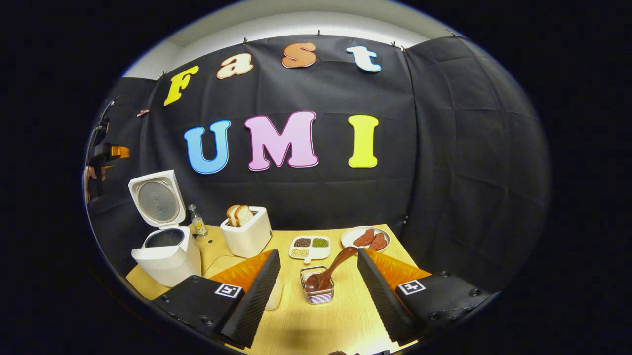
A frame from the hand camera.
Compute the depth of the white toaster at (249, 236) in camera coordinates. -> roughly 49.3 centimetres
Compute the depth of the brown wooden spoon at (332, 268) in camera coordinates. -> roughly 30.9 centimetres
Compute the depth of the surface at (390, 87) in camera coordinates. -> roughly 69.5 centimetres
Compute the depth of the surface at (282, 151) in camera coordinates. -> roughly 73.8 centimetres
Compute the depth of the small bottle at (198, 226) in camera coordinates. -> roughly 59.4 centimetres
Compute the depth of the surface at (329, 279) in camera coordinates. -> roughly 31.1 centimetres
